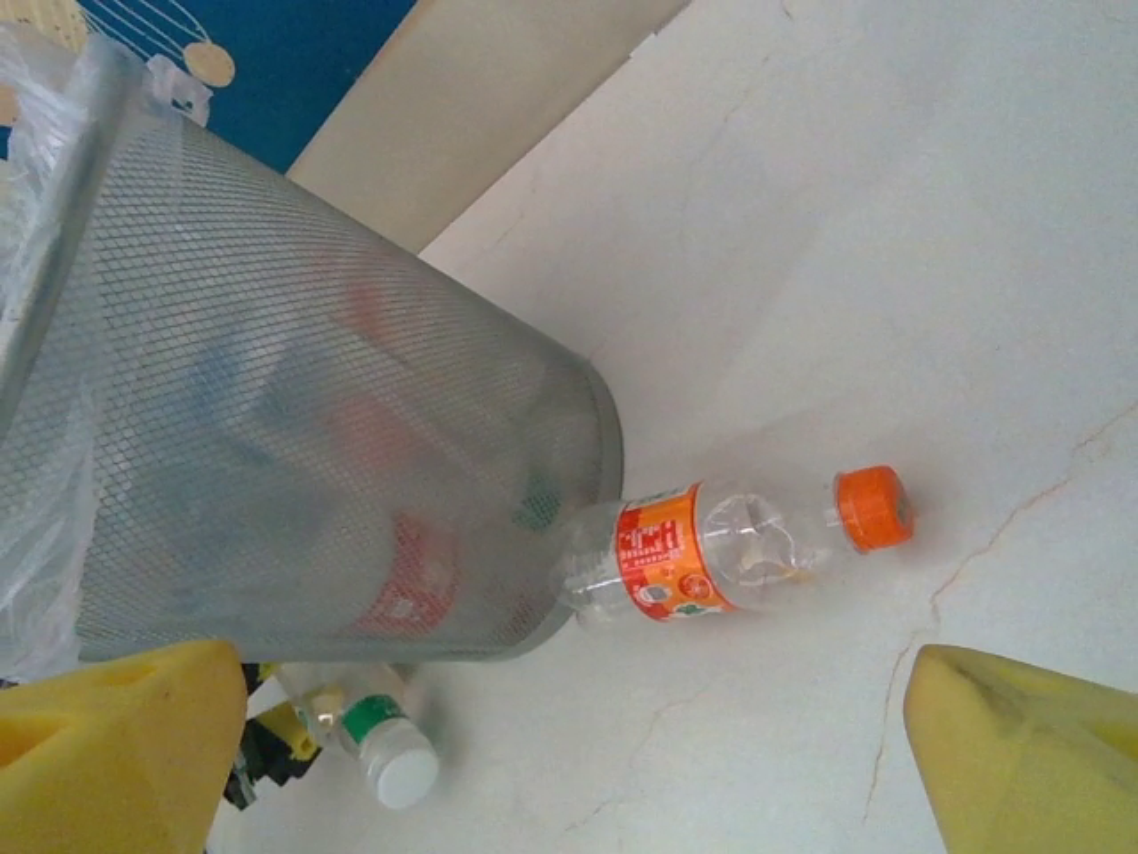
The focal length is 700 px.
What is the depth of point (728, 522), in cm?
27.3
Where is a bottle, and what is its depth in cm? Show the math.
Pixel: (708, 547)
Opposite edges: (559, 565), (912, 525)
Apparent size = sqrt((912 - 559)^2 + (565 - 525)^2) = 355 px
Real size: about 15.3 cm
Depth = focal length * real size / apparent size = 700 * 15.3 / 355 = 30.2 cm
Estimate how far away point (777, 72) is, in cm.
40.1
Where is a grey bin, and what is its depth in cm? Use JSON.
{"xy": [345, 452], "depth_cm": 28.8}
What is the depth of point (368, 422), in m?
0.298
